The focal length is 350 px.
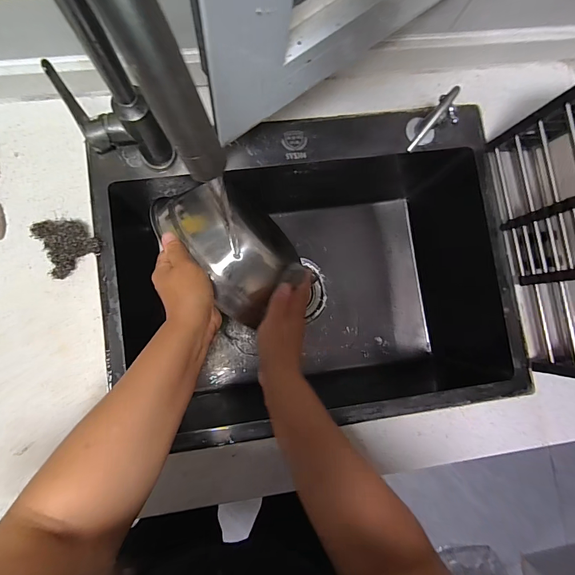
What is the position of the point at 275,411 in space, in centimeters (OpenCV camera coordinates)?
(-1.4, 13.5, 38.1)

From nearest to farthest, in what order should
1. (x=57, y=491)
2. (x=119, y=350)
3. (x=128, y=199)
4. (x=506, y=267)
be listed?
(x=57, y=491) < (x=119, y=350) < (x=128, y=199) < (x=506, y=267)

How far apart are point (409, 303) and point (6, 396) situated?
0.839 meters

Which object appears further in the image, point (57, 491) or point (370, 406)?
point (370, 406)

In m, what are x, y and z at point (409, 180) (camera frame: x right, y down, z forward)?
(0.254, -0.224, 0.749)

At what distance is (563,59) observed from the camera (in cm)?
60.0

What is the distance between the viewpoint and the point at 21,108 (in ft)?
1.544

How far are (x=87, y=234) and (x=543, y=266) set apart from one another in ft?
2.056

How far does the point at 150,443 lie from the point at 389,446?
1.117ft

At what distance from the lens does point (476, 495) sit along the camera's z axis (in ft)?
4.227

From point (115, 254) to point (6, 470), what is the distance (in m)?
0.306

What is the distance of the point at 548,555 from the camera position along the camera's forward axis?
3.850 ft

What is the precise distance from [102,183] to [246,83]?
1.017 ft

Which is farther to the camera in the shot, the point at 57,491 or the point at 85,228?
the point at 85,228

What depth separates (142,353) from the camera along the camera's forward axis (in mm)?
331

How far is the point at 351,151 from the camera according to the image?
54.1 centimetres

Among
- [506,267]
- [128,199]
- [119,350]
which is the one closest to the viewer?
[119,350]

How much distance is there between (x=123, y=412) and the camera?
11.69 inches

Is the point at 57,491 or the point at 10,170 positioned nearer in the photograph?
the point at 57,491

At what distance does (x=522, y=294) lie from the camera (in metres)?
0.551

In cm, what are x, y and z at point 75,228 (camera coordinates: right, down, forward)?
(-27.7, -7.6, 44.1)

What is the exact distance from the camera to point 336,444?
35.2 centimetres

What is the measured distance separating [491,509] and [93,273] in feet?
4.953
